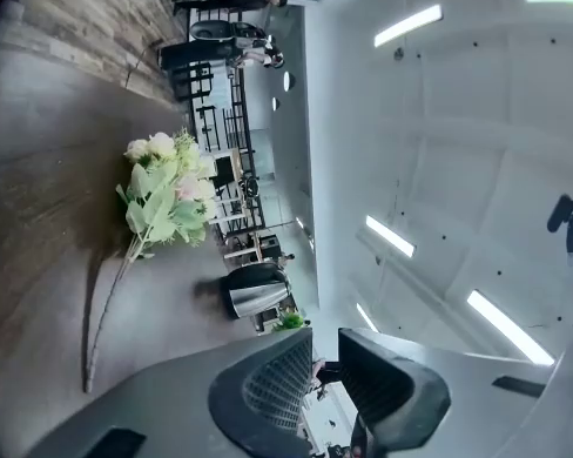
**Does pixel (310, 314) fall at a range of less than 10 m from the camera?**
Yep.

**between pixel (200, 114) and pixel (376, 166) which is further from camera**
Pixel (376, 166).

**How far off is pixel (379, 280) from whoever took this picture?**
~3.79 m.

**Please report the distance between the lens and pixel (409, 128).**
~2.50 m.

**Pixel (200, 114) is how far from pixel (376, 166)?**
~3.58 m.

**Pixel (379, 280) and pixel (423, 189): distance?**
~2.38 m.

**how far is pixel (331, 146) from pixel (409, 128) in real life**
~1.55 m.

